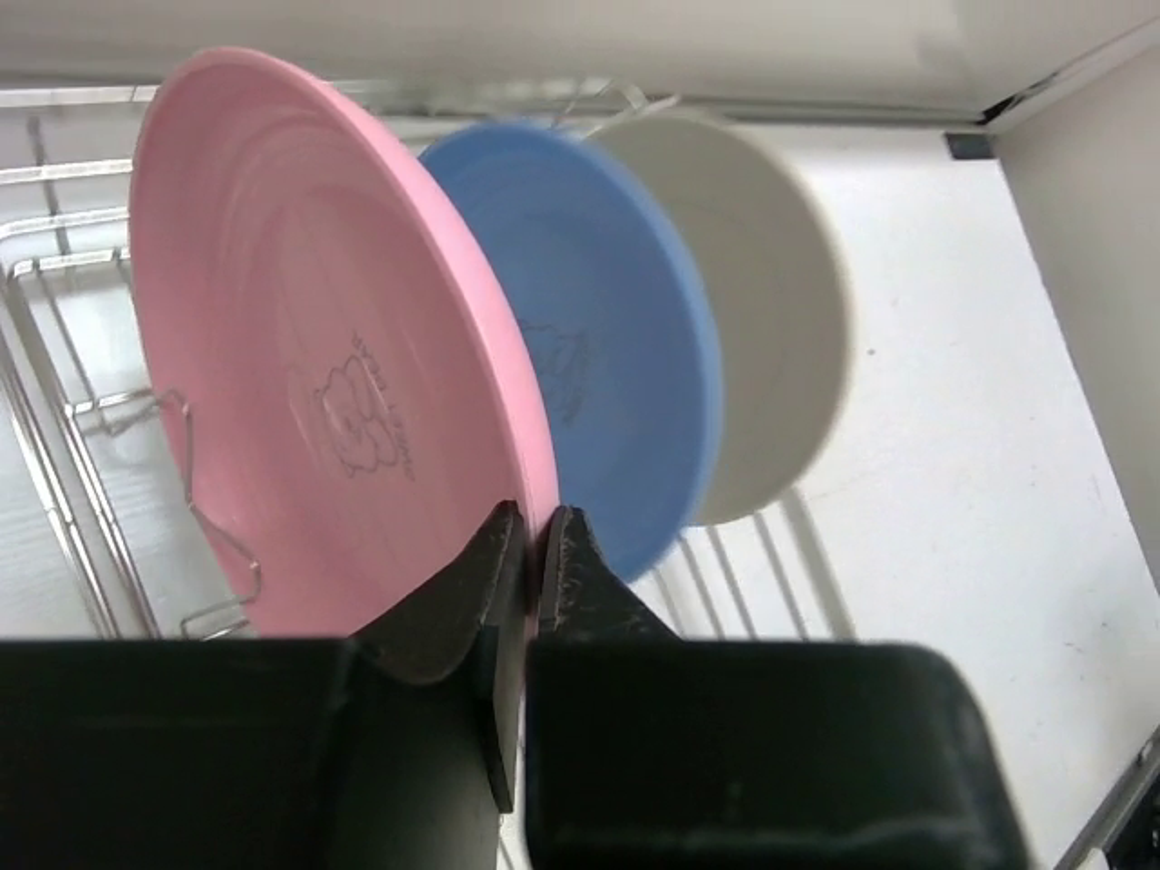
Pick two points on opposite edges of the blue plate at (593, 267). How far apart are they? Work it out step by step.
Real span: about 15.8 cm
Opposite edges: (522, 124), (686, 522)
Span in the image = sqrt((686 - 522)^2 + (522 - 124)^2) = 430 px
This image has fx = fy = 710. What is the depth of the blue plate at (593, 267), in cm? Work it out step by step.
Distance from the camera = focal length * real span / span in the image = 710 * 15.8 / 430 = 26.1 cm
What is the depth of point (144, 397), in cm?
32.3
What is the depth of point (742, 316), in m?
0.322
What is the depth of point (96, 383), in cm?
31.4
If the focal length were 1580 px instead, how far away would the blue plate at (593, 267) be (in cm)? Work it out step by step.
Distance from the camera = focal length * real span / span in the image = 1580 * 15.8 / 430 = 58.1 cm
